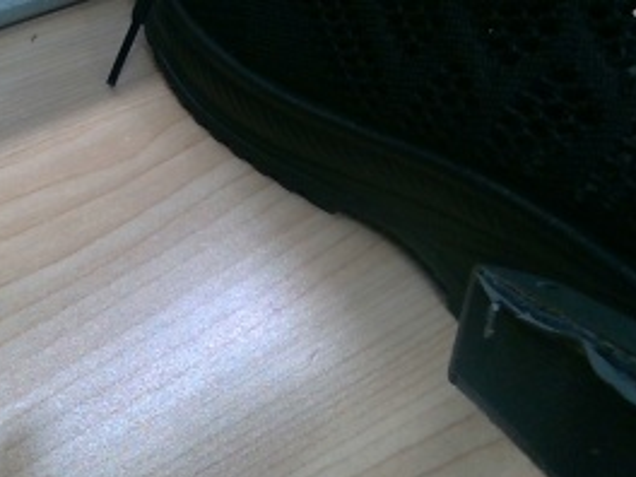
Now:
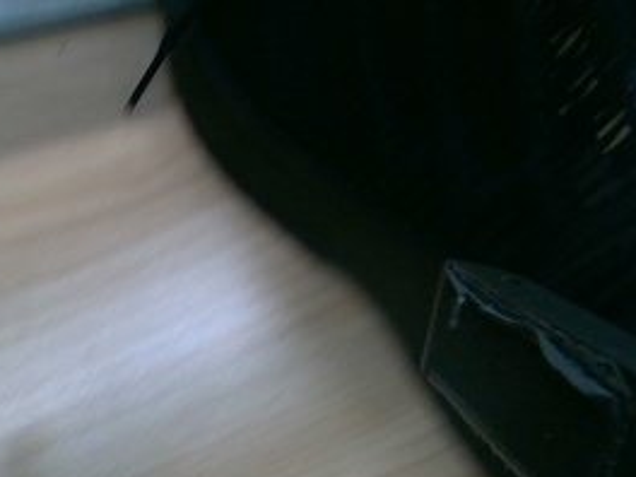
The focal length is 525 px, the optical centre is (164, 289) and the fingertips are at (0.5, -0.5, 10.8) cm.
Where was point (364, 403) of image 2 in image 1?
[407, 354]
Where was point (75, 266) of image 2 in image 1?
[71, 249]
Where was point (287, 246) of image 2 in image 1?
[292, 205]
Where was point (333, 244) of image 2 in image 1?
[344, 196]
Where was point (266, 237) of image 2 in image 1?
[267, 197]
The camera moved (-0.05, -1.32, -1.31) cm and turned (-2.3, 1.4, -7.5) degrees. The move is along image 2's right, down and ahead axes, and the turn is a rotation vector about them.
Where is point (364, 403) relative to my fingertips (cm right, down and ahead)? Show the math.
Match in image 1: (407, 354)
Lens distortion: small
With the camera's turn undone = (407, 354) rotated by (2.3, -1.4, 7.5) degrees = (381, 362)
Shift in y = 362 − 403 = -41 px
Pixels from centre = 362 − 289 = 73 px
Depth = (focal length × move down − pixels from centre × move ahead) ÷ shift = (525 × (-1.32) − 73 × (-1.31)) ÷ (-41) = (-693 − (-95.63)) ÷ (-41) = -597.37 ÷ (-41) = 14.6 cm
Right of the camera = (x − centre x) × depth ÷ focal length = (364 − 164) × 14.6 ÷ 525 = 5.6 cm
Down from the camera = (y − centre y) × depth ÷ focal length = (403 − 289) × 14.6 ÷ 525 = 3.2 cm
Offset = (right, down, depth) − fingertips = (5.6, 3.2, 14.6) − (0.5, -0.5, 10.8) = (5.1, 3.7, 3.8) cm
Between the fingers? no
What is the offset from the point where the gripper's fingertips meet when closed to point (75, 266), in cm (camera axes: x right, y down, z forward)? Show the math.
Match in image 1: (71, 249)
Lens distortion: small
With the camera's turn undone = (71, 249) rotated by (2.3, -1.4, 7.5) degrees = (65, 215)
Shift in y = 215 − 266 = -51 px
Pixels from centre = 215 − 289 = -74 px
Depth = (focal length × move down − pixels from centre × move ahead) ÷ shift = (525 × (-1.32) − (-74) × (-1.31)) ÷ (-51) = (-693 − 96.94) ÷ (-51) = -789.94 ÷ (-51) = 15.5 cm
Right of the camera = (x − centre x) × depth ÷ focal length = (75 − 164) × 15.5 ÷ 525 = -2.6 cm
Down from the camera = (y − centre y) × depth ÷ focal length = (266 − 289) × 15.5 ÷ 525 = -0.7 cm
Offset = (right, down, depth) − fingertips = (-2.6, -0.7, 15.5) − (0.5, -0.5, 10.8) = (-3.1, -0.2, 4.7) cm
Between the fingers? no
